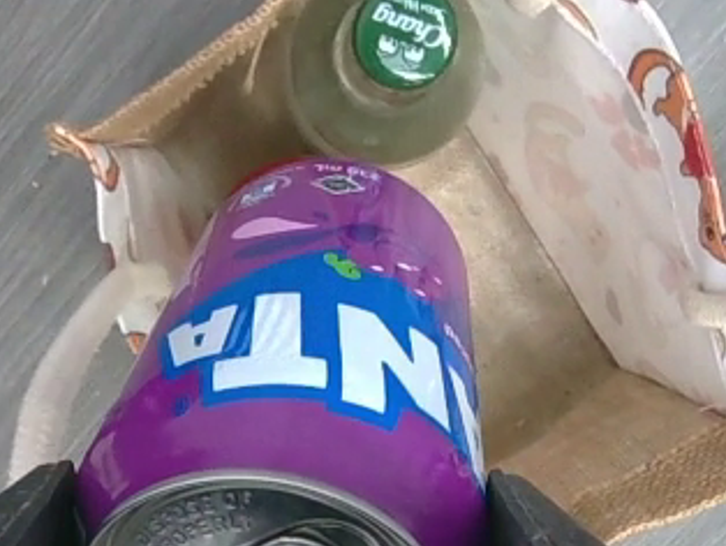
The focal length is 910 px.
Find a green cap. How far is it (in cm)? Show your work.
Location: (408, 21)
Endpoints: (354, 35), (456, 35)
Size in the image = 456 − 354 = 102 px
Actual size ≈ 2.6 cm
Distance = focal length × actual size / size in the image = 910 × 2.6 / 102 = 23.2 cm
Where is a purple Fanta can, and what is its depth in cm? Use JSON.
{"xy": [283, 505], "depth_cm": 12.1}
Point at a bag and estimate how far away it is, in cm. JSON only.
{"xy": [627, 355], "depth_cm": 37.6}
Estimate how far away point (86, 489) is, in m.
0.135
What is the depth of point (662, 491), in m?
0.279
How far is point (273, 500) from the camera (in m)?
0.121
